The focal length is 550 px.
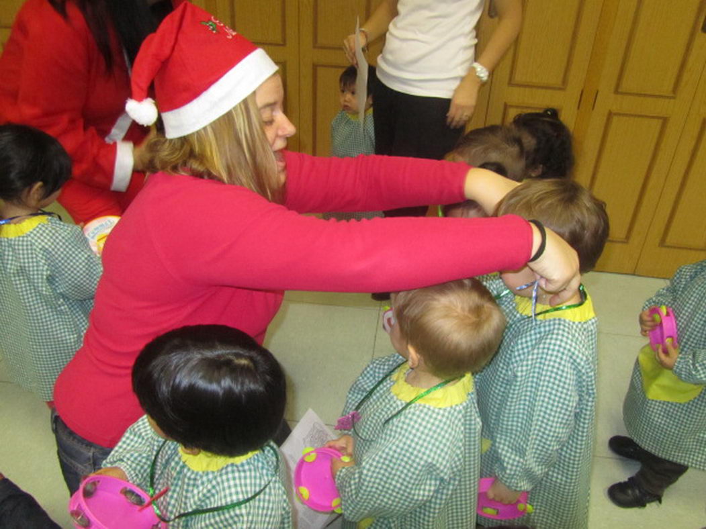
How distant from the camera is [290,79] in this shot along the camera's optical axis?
129 inches

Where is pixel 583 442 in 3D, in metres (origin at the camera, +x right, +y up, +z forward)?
(0.52, -0.40, 1.24)

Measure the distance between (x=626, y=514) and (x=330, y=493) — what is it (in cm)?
121

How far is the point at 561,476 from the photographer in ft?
4.26

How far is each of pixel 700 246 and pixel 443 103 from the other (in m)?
1.87

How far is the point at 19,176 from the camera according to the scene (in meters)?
1.56

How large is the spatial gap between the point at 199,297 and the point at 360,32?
5.05 ft

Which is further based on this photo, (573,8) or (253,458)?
(573,8)

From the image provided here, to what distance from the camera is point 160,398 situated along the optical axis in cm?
93

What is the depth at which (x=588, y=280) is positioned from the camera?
314 centimetres

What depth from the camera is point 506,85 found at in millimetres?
2803

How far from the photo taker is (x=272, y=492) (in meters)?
1.01

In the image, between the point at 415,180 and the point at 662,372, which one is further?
the point at 662,372

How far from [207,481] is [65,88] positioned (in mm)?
1131

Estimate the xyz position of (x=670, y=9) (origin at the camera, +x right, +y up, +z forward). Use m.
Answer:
(1.44, 1.16, 2.50)

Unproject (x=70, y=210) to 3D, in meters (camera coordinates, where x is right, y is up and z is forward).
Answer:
(-0.88, 0.17, 1.72)

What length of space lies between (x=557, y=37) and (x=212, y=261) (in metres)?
2.42

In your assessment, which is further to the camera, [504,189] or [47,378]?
[47,378]

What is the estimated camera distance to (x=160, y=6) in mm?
1716

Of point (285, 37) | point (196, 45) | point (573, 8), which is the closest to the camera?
point (196, 45)

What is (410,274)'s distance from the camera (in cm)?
84

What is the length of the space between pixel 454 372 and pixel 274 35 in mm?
2655

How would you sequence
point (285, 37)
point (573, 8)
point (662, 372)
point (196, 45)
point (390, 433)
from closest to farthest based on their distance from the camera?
point (196, 45)
point (390, 433)
point (662, 372)
point (573, 8)
point (285, 37)
